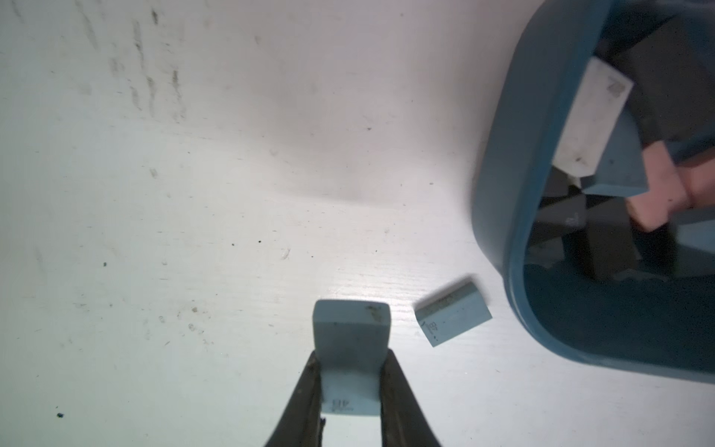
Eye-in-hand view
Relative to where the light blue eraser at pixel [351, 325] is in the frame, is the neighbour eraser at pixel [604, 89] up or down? up
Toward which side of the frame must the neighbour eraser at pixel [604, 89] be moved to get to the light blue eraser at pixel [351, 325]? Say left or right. left
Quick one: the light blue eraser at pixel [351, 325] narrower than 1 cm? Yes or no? no
